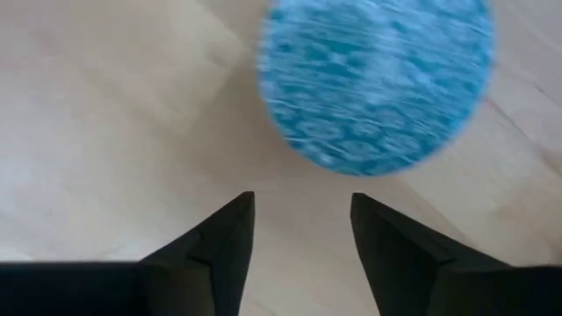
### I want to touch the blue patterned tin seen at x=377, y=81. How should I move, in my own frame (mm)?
right by 16, then up by 48, then back by 17

